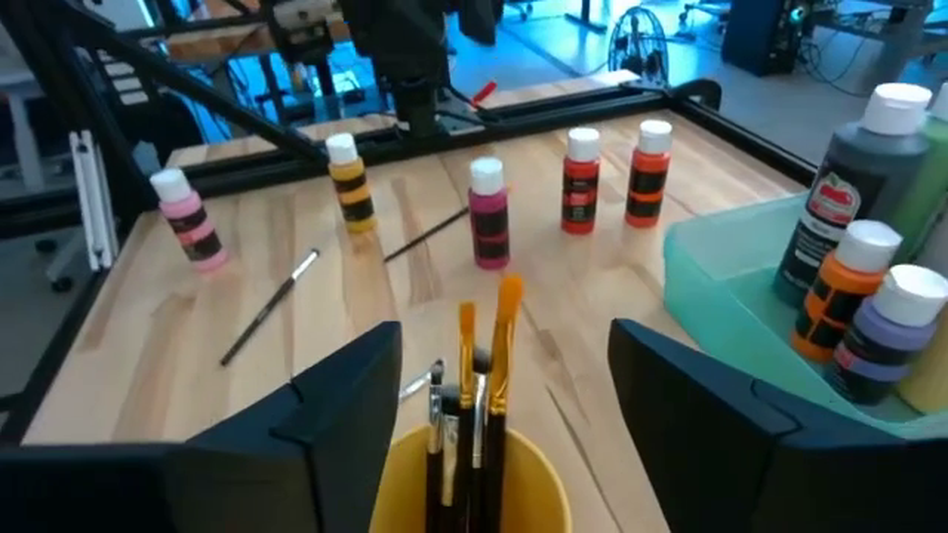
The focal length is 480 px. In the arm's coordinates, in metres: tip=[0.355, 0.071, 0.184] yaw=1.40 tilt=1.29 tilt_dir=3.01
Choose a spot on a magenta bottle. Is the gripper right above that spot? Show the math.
Magenta bottle: pixel (179, 200)
Where the gripper would land: below the picture
Offset right in the picture ≈ -0.290 m
Offset up in the picture ≈ 0.301 m
Picture right, in the arm's axes = (cos(yaw), sin(yaw)) = (cos(1.40), sin(1.40)) = (0.170, 0.985)
Picture up, in the arm's axes = (-sin(yaw), cos(yaw)) = (-0.985, 0.170)
Move = offset right * picture right + offset up * picture up = -0.290 * (0.170, 0.985) + 0.301 * (-0.985, 0.170) = (-0.346, -0.234) m
New position = tip + move = (0.355, 0.071) + (-0.346, -0.234) = (0.009, -0.163) m
Distance to move = sqrt((-0.346)^2 + (-0.234)^2) = 0.418 m
Lined up (within 0.02 m)? 0.418 >= 0.02, so no
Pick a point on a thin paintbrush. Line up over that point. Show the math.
Thin paintbrush: pixel (495, 502)
Where the gripper would land: below the picture
Offset right in the picture ≈ -0.016 m
Offset up in the picture ≈ 0.017 m
Picture right, in the arm's axes = (cos(yaw), sin(yaw)) = (cos(1.40), sin(1.40)) = (0.170, 0.985)
Picture up, in the arm's axes = (-sin(yaw), cos(yaw)) = (-0.985, 0.170)
Move = offset right * picture right + offset up * picture up = -0.016 * (0.170, 0.985) + 0.017 * (-0.985, 0.170) = (-0.019, -0.013) m
New position = tip + move = (0.355, 0.071) + (-0.019, -0.013) = (0.336, 0.058) m
Distance to move = sqrt((-0.019)^2 + (-0.013)^2) = 0.023 m
Lined up before the move (within 0.02 m)? 0.023 >= 0.02, so no
